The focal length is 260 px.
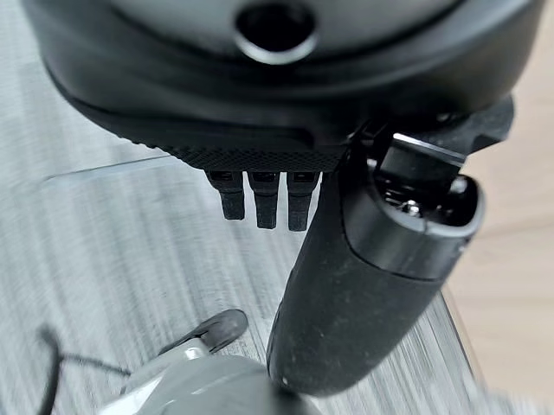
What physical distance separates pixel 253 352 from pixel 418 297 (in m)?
0.55

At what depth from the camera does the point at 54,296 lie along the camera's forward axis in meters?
0.49

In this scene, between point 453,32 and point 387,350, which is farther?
point 387,350

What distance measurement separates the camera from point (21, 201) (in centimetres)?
50.8

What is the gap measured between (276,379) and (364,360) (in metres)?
0.04

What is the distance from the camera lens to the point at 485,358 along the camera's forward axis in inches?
24.63

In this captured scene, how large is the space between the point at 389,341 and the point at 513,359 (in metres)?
0.76

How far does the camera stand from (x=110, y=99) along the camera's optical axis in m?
0.05

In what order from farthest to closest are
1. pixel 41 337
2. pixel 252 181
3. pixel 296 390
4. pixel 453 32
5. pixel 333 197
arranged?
pixel 41 337, pixel 252 181, pixel 296 390, pixel 333 197, pixel 453 32

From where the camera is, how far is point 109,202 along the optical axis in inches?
21.10

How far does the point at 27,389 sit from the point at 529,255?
38.04 inches

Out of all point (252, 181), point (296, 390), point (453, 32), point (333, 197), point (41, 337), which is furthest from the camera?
point (41, 337)

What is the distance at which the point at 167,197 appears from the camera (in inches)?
21.86

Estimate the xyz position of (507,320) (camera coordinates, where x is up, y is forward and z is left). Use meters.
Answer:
(-0.230, 0.573, -0.483)

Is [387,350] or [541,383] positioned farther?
[541,383]

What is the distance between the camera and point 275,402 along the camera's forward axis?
0.15 m

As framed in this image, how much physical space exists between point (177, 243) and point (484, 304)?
700 millimetres

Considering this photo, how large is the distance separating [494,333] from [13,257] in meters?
1.02

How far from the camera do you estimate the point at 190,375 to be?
18.7cm

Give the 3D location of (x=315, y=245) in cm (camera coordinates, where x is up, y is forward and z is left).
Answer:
(-0.8, 7.2, -0.7)

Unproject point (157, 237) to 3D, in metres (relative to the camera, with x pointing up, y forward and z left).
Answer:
(-0.043, 0.538, 0.272)

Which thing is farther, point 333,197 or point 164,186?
point 164,186

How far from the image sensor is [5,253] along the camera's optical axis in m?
0.49
